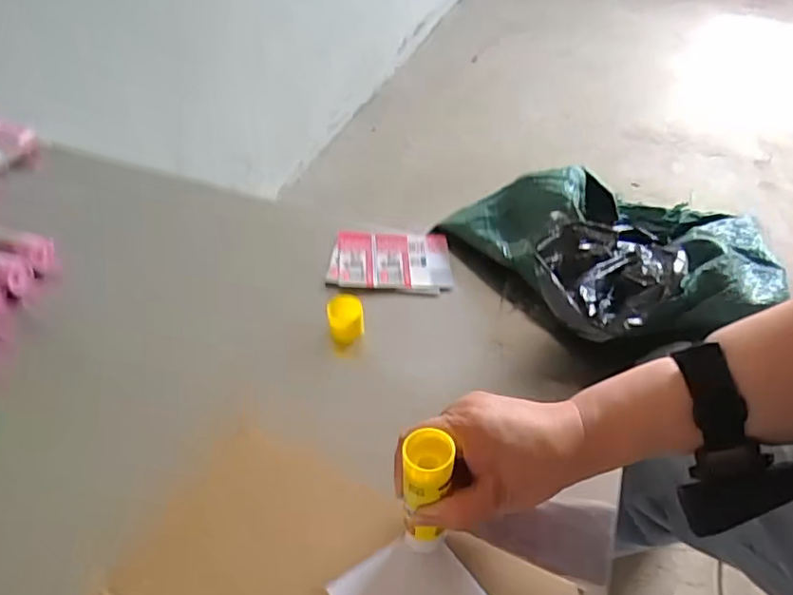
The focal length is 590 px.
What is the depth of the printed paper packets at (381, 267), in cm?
59.5
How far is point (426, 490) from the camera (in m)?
0.355
